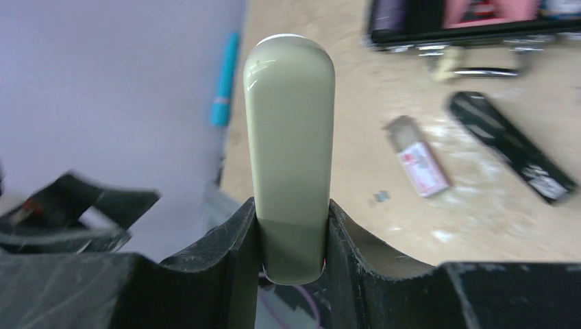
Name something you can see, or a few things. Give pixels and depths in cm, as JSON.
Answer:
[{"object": "case", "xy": [473, 20], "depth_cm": 34.2}, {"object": "pale bar", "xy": [289, 137], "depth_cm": 9.3}]

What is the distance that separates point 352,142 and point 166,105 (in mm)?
459

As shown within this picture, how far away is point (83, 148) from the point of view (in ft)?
2.009

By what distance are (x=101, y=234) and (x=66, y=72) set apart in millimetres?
441

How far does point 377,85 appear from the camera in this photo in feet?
1.484

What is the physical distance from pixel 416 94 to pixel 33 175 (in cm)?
70.5

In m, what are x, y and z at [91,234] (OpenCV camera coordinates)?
(-0.196, 0.063, 0.283)

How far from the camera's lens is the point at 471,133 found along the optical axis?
12.18 inches

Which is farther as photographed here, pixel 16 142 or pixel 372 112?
pixel 16 142

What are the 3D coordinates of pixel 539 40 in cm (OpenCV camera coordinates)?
(23.9, -12.5, 28.8)

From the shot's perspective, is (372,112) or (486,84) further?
(372,112)

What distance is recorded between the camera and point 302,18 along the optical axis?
56.1cm

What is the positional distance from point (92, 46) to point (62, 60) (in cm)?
5.8

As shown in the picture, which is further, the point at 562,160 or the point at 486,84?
the point at 486,84

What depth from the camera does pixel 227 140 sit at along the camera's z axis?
2.495 feet

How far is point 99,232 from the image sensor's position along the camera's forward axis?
0.286 meters

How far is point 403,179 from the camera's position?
0.425 metres

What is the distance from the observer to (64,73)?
554mm
